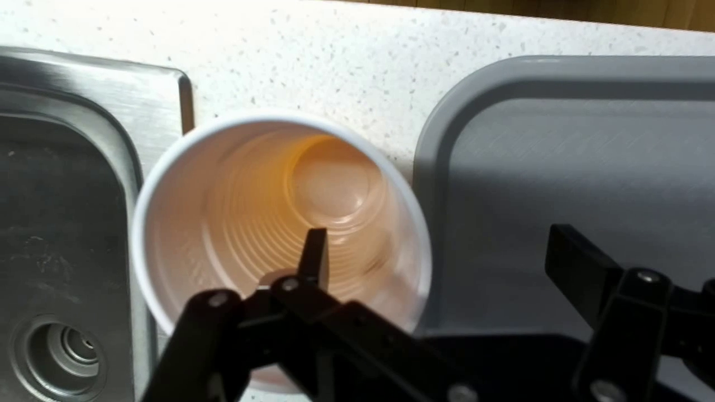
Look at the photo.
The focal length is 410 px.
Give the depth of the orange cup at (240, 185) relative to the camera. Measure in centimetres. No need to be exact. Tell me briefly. The distance between the lens and the orange cup at (240, 185) is 18 centimetres.
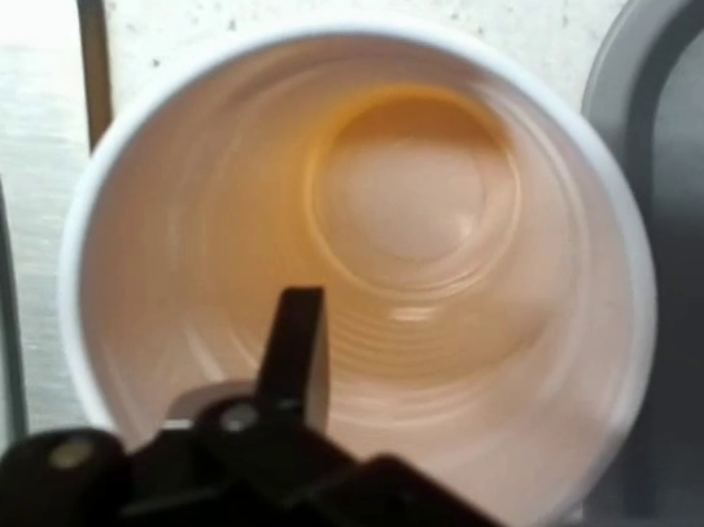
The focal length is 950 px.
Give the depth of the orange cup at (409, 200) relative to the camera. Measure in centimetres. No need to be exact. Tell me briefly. The distance between the lens and the orange cup at (409, 200) is 26 centimetres.
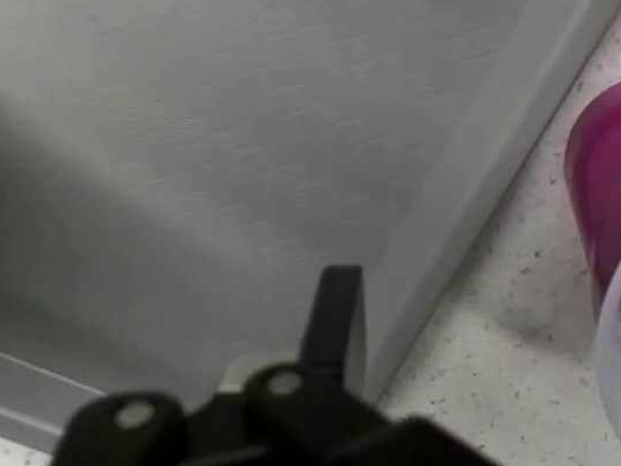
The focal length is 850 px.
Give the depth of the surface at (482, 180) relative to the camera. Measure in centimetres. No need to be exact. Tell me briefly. The distance between the lens and the surface at (482, 180) is 26 centimetres.
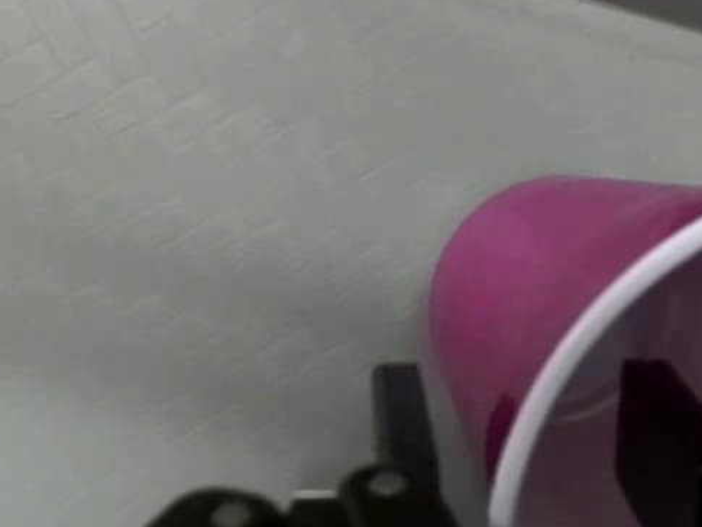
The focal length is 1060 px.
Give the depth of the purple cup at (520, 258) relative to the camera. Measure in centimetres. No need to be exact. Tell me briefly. The distance between the lens and the purple cup at (520, 258) is 19 centimetres.
